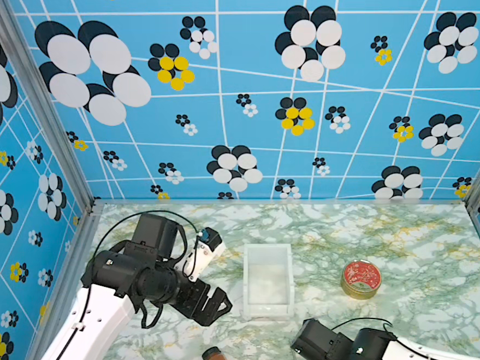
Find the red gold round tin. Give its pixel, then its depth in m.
(360, 279), 1.004 m
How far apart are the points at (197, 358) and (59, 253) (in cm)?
52.4
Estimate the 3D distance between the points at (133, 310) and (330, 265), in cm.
66.5
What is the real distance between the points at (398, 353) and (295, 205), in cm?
71.7
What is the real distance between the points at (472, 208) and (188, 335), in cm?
93.5
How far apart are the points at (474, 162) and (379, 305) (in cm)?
52.2
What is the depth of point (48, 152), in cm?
106.5
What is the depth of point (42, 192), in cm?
104.0
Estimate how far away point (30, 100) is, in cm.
96.6
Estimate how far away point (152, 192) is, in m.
1.25
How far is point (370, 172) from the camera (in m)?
1.20
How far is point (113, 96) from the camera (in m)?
1.00
